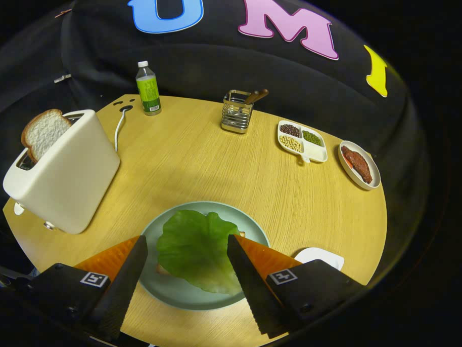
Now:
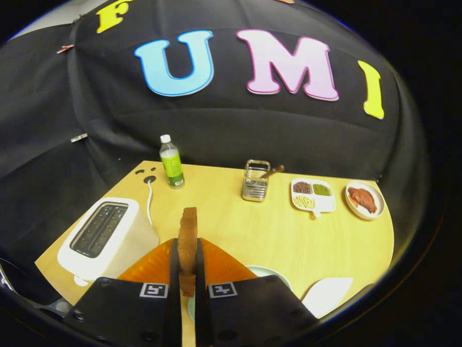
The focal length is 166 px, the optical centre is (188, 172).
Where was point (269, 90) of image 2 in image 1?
[261, 35]
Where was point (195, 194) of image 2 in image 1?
[170, 122]
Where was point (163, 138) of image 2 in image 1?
[141, 63]
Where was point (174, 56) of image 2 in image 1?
[165, 3]
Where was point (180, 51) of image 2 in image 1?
out of view
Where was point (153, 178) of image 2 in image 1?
[129, 107]
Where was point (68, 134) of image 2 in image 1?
[52, 76]
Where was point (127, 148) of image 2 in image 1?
[109, 84]
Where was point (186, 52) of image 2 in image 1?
[179, 0]
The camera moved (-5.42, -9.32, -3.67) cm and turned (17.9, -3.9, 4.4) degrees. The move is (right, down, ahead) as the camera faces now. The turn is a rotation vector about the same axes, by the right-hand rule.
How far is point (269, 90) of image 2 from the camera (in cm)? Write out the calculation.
Same point in image 1: (261, 35)
Lens distortion: too large to triangulate
Estimated depth ≈ 45.9 cm
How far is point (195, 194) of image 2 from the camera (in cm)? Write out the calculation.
Same point in image 1: (170, 122)
Lens distortion: too large to triangulate
Estimated depth ≈ 55.1 cm
